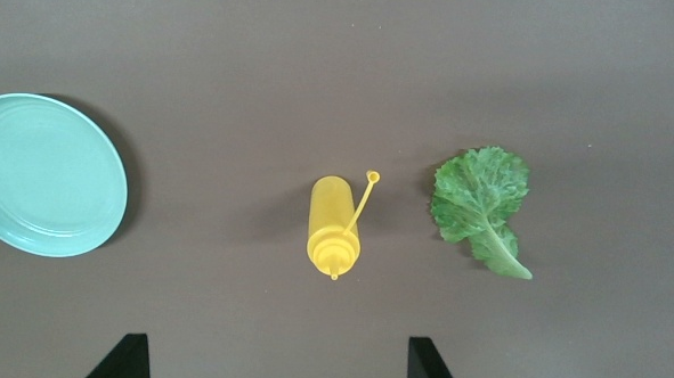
the yellow squeeze bottle left/right from fingers:
Right 32 millimetres.
the leaf left/right from fingers:
Right 205 millimetres.
end effector advance needed to reach the leaf:
337 millimetres.
gripper line to the leaf, vertical (wrist cam):
Up 13 millimetres.
